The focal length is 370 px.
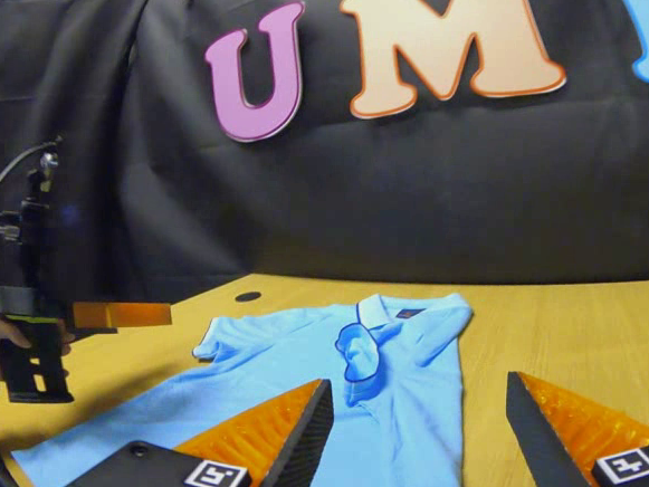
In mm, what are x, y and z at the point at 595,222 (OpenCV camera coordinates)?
(405, -33, 425)

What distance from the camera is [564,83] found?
393mm

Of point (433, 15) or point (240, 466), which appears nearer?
point (240, 466)

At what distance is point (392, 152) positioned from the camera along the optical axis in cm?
57.3

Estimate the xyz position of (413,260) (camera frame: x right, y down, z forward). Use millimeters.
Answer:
(158, 36, 621)

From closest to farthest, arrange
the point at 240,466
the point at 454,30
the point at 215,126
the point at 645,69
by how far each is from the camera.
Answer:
the point at 240,466
the point at 645,69
the point at 454,30
the point at 215,126

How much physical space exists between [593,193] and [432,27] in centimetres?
41.1

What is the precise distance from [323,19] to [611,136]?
22.56 inches

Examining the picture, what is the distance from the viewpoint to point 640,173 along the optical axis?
360 millimetres

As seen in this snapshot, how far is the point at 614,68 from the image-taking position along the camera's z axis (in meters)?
0.338

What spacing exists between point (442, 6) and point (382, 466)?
0.716 meters

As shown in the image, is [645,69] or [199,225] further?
[199,225]

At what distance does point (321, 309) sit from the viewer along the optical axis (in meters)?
0.563

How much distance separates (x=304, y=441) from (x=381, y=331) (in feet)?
1.149

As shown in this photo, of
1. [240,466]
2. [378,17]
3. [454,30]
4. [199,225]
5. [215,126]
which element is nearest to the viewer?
[240,466]

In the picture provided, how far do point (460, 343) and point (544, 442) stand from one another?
334 mm

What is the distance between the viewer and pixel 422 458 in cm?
22.0

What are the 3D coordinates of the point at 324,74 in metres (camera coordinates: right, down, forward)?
(-0.017, -0.350, 0.595)

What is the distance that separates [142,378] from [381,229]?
0.483m

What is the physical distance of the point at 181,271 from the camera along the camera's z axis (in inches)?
34.83

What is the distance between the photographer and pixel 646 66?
30.1 cm

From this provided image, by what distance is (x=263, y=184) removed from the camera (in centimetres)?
72.3

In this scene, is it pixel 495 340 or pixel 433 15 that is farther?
pixel 433 15
